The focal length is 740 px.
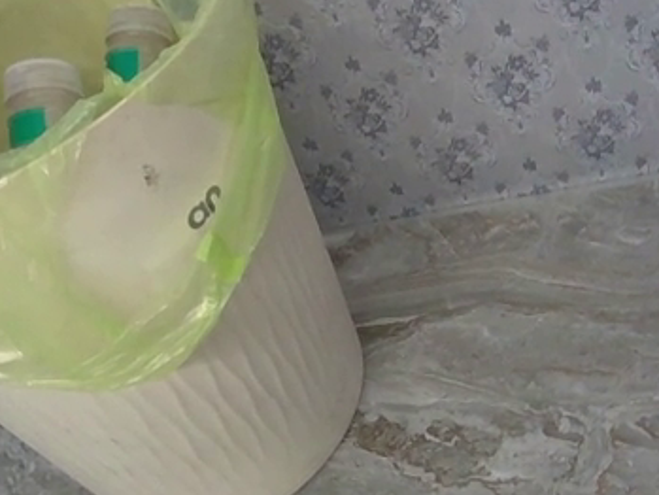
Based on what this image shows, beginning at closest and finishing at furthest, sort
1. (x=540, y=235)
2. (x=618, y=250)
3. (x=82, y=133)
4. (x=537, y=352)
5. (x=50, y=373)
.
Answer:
(x=82, y=133) < (x=50, y=373) < (x=537, y=352) < (x=618, y=250) < (x=540, y=235)

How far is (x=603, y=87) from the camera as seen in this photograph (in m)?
0.56

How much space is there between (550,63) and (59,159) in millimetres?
396

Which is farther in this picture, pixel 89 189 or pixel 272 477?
pixel 272 477

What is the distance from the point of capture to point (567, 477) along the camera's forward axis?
1.429 ft

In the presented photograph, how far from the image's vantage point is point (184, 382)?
1.243 ft

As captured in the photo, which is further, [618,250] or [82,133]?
[618,250]

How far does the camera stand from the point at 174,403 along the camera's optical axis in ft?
1.26

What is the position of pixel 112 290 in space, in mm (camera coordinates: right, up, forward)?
(-91, -18, 310)

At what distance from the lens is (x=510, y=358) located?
0.51 m

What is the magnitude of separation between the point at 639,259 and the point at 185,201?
0.35m

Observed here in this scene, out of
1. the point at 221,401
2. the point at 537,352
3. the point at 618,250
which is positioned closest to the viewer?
the point at 221,401

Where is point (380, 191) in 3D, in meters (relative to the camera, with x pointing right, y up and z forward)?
(0.045, 0.049, 0.653)

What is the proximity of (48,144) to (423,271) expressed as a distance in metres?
0.37

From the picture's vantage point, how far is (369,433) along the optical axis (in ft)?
1.65

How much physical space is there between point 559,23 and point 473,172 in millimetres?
149

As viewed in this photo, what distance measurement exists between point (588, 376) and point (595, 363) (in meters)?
0.01

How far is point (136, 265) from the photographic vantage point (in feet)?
1.03

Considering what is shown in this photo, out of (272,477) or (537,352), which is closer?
(272,477)

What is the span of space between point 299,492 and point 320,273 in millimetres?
149

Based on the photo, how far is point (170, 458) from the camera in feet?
1.36

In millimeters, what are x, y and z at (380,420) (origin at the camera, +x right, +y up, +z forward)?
(35, -118, 506)

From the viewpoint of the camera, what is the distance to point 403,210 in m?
0.67
